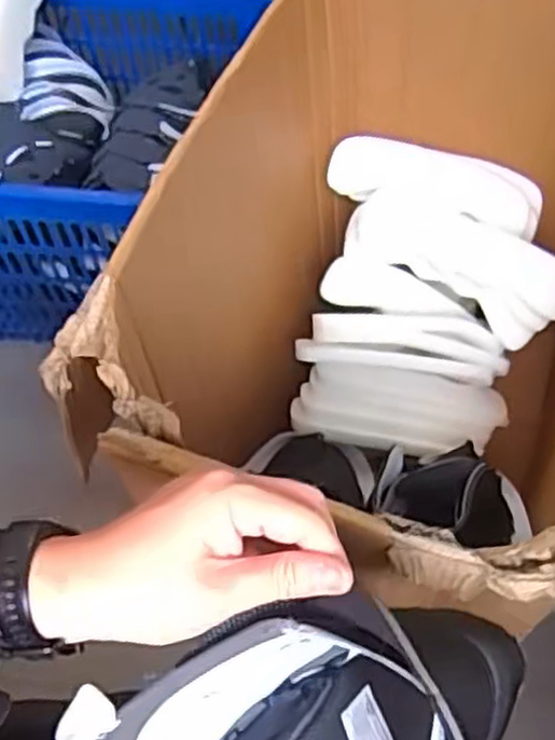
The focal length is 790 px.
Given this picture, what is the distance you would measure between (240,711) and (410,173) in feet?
2.541

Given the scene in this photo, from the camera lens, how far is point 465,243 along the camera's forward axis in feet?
3.224

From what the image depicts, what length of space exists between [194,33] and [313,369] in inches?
24.23

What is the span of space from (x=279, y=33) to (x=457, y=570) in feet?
1.939

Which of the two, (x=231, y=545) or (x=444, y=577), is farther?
(x=444, y=577)

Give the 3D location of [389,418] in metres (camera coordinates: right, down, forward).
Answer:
(0.148, 0.066, 1.022)

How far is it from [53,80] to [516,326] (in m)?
0.755

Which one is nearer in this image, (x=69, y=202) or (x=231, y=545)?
(x=231, y=545)

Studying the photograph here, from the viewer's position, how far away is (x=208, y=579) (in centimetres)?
35.4

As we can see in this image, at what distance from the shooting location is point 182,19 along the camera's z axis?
1308 mm

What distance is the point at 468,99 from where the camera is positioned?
3.488ft

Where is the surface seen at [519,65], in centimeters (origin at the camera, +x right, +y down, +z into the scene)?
(30.7, -37.6, 100.3)

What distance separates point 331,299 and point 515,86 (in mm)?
360

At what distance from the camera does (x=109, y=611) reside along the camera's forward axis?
0.357 m

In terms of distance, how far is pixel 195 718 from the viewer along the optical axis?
420 millimetres

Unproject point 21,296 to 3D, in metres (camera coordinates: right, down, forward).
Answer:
(-0.370, -0.101, 1.240)

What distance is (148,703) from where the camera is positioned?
1.322 feet

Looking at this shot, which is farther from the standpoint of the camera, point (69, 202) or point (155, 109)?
point (155, 109)

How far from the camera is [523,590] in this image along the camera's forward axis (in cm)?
48.9

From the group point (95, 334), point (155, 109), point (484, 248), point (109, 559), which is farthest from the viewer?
point (155, 109)

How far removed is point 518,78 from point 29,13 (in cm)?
74.4

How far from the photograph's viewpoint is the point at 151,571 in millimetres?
351

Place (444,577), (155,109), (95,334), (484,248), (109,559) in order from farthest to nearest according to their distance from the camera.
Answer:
1. (155,109)
2. (484,248)
3. (95,334)
4. (444,577)
5. (109,559)
